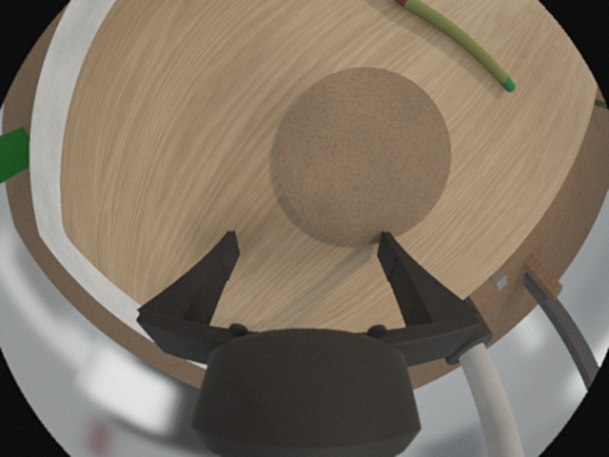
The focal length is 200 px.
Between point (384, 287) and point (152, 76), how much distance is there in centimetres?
20.2

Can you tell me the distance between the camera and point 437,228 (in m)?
0.112

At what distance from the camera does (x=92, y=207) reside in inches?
4.05

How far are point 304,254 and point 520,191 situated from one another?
0.183 metres

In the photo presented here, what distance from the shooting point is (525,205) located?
0.328ft

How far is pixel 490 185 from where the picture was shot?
0.095 meters

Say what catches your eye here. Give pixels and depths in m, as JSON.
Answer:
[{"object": "coaster", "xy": [363, 155], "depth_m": 0.088}]

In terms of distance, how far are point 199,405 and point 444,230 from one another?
0.487 ft

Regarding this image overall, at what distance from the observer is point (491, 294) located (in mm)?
1243

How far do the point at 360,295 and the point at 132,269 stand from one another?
0.197m

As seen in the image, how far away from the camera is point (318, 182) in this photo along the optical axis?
0.312 ft

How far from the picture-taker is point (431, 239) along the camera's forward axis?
0.116 m

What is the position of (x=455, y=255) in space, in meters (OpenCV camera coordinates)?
(0.115, 0.021, 0.124)

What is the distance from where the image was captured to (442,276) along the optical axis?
0.135 meters

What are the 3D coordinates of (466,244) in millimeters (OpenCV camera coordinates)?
(123, 12, 119)
